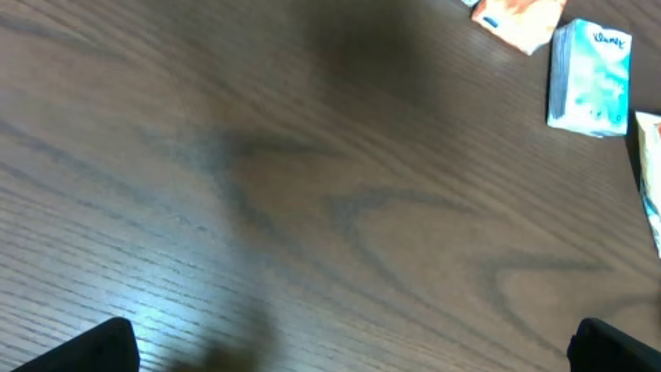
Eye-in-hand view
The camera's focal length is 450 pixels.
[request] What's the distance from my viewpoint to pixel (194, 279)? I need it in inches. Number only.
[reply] 10.4
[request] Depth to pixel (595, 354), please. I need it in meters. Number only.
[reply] 0.083
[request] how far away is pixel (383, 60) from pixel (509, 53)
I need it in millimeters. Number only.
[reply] 97
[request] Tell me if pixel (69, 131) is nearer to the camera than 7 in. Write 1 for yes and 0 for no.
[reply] 0
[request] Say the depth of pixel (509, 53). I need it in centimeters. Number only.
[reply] 32.0
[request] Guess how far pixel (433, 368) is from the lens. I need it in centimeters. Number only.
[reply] 29.2
